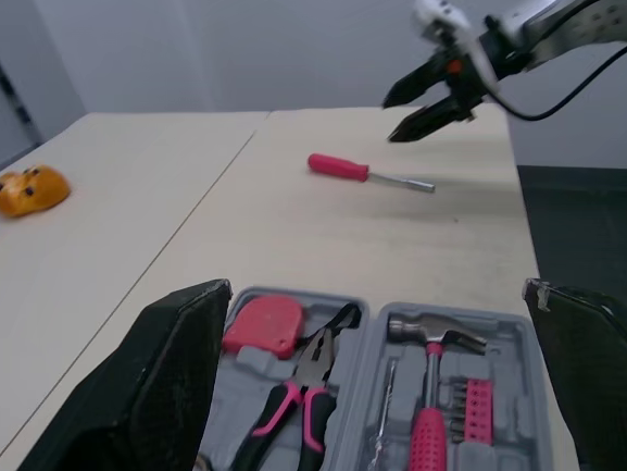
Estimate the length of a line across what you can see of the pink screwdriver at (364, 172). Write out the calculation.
Physical size ~ 16.3 cm
Edges: (307, 160), (435, 188)
Size in the image = sqrt((435 - 307)**2 + (188 - 160)**2) = 131 px
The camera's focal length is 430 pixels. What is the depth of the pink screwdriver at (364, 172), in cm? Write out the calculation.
Depth = focal length * physical size / size in the image = 430 * 16.3 / 131 = 53.5 cm
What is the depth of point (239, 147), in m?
0.659
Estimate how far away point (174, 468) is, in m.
0.067
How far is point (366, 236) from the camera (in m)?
0.452
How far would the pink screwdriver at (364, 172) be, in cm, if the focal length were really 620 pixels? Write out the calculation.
Depth = focal length * physical size / size in the image = 620 * 16.3 / 131 = 77.1 cm
